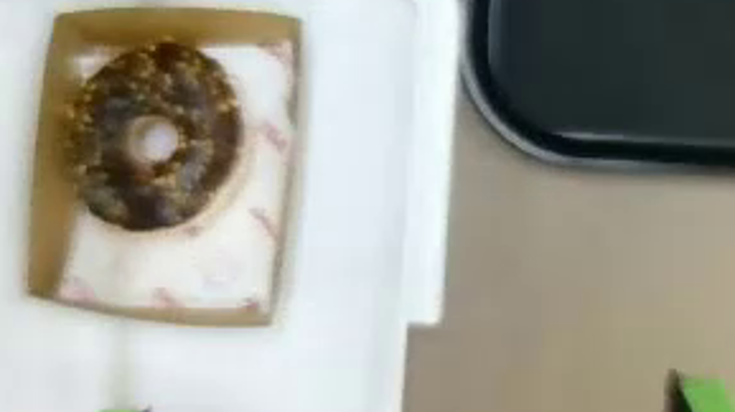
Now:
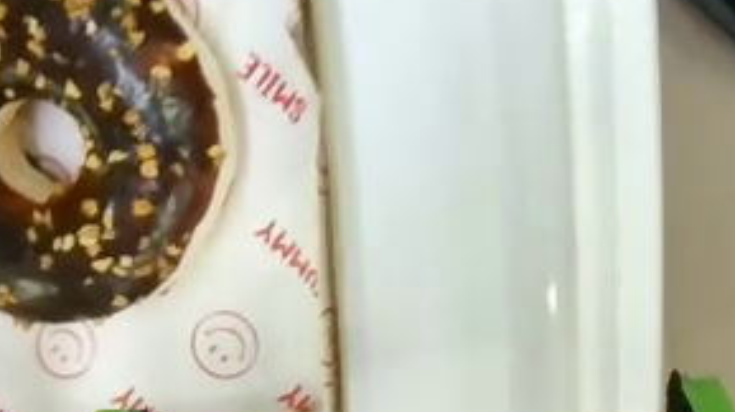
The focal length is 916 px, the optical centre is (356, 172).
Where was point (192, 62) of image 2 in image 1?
[237, 108]
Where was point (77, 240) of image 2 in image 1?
[165, 180]
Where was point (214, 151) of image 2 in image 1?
[238, 150]
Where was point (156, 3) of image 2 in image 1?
[225, 79]
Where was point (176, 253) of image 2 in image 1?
[209, 197]
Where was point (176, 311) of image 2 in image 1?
[198, 244]
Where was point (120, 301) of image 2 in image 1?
[177, 217]
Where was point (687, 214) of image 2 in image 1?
[475, 231]
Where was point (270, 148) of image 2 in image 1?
[266, 165]
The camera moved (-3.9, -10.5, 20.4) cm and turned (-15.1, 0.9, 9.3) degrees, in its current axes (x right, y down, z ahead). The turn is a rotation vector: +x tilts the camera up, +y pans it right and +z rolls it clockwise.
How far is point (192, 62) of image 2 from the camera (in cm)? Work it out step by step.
Match in image 1: (237, 108)
Lens distortion: small
Corrected for the turn = (237, 108) rotated by (15.1, -0.9, -9.3) degrees = (186, -121)
Shift in y = -121 − 62 = -183 px
Pixels from centre = -121 − 172 = -293 px
Depth = (focal length × move down − pixels from centre × move ahead) ÷ shift = (916 × (-10.5) − (-293) × 20.4) ÷ (-183) = (-9618 − (-5977.2)) ÷ (-183) = -3640.8 ÷ (-183) = 19.9 cm
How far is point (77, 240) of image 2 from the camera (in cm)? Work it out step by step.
Match in image 1: (165, 180)
Lens distortion: too large to triangulate
Depth by eye ≈ 19.9 cm
